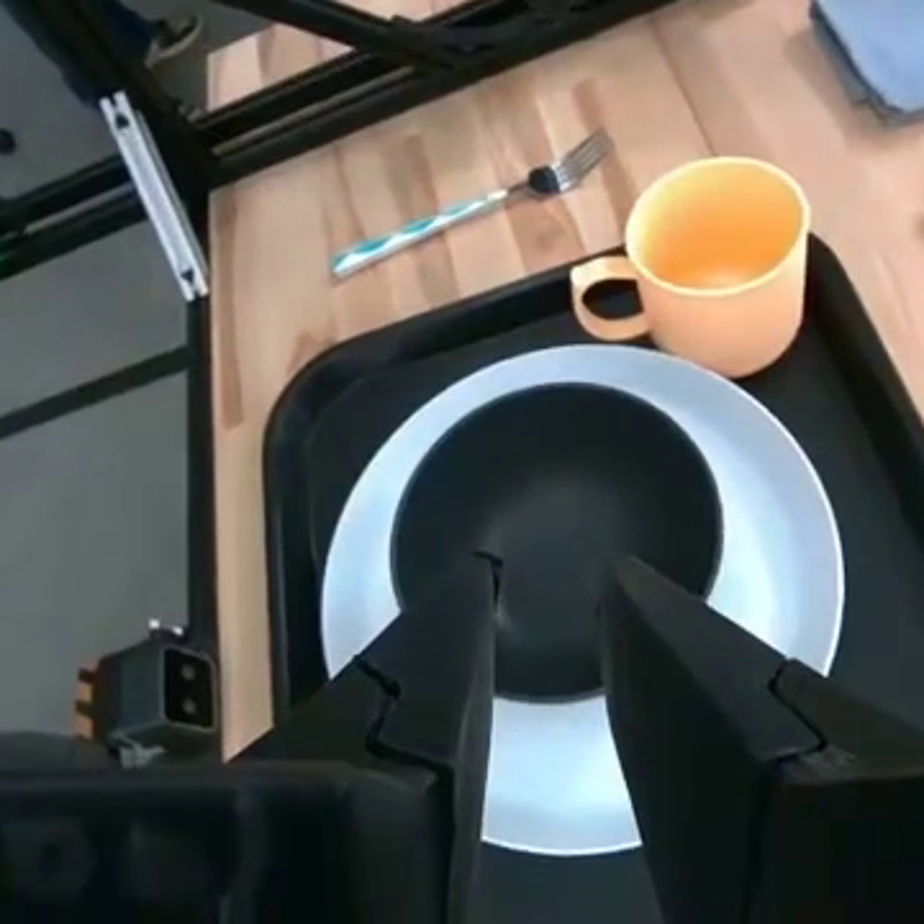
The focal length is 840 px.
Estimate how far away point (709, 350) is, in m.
0.433
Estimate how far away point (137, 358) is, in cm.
185.8
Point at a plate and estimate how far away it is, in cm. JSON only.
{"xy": [558, 812], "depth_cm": 37.9}
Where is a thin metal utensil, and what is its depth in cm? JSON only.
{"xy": [553, 178], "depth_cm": 57.3}
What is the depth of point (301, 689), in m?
0.448
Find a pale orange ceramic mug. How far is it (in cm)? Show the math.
Pixel: (712, 260)
Edges: (670, 351), (727, 156)
Size in the image = √((727 − 670)² + (351 − 156)²) = 203 px
Physical size ≈ 9.9 cm
Depth = focal length × physical size ÷ size in the image = 840 × 9.9 ÷ 203 = 41.0 cm
